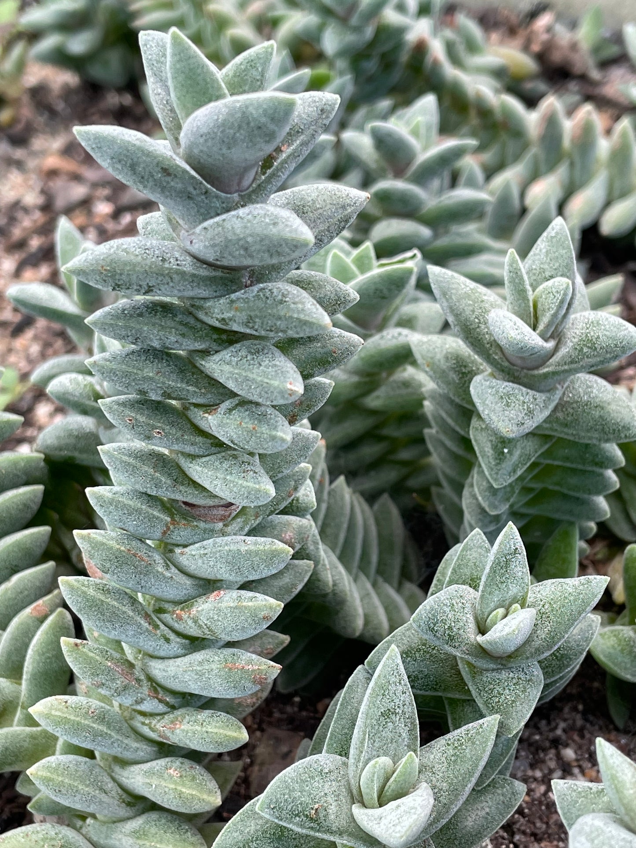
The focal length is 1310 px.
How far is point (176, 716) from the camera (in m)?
0.271
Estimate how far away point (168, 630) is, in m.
0.270
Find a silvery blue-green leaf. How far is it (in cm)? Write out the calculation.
Pixel: (151, 269)
Edge pixels: (71, 259), (241, 281)
Size in the image = √((241 − 71)² + (281 − 259)²) = 171 px
Real size ≈ 3.1 cm
Distance from the camera = focal length × real size ÷ size in the image = 1310 × 3.1 ÷ 171 = 23.7 cm
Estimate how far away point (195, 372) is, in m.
0.254
